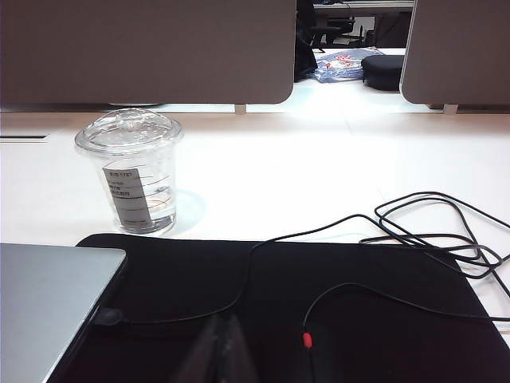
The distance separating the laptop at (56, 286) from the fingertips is 242 millimeters.
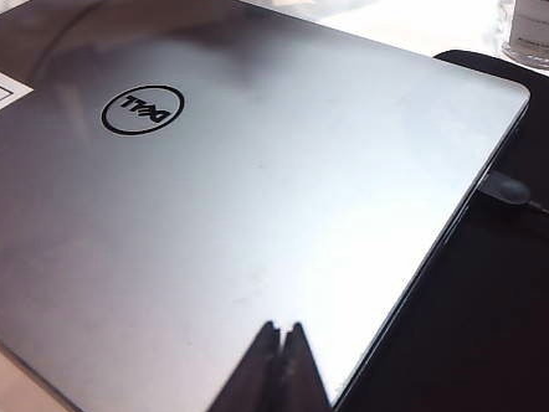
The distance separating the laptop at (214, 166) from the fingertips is 163 millimeters.
